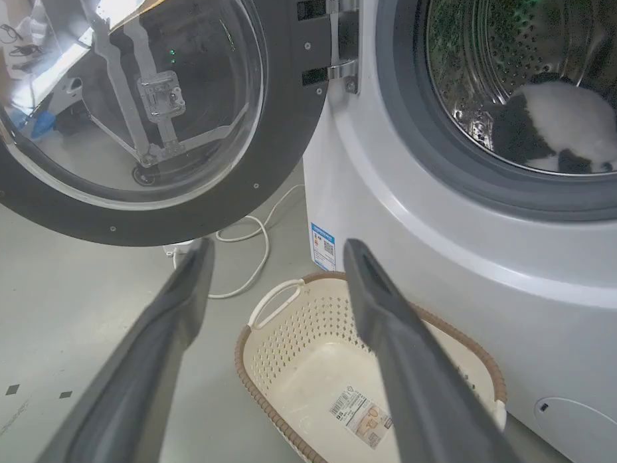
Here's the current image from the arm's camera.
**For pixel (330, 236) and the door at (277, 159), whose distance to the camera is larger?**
Pixel (330, 236).

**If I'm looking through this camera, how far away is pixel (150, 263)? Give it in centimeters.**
82.2 cm.

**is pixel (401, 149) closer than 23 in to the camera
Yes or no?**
Yes.

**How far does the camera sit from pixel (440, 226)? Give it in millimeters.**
441 mm.

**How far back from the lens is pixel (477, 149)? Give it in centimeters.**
42.9 cm.

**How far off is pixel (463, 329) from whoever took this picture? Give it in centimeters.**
46.6 cm.

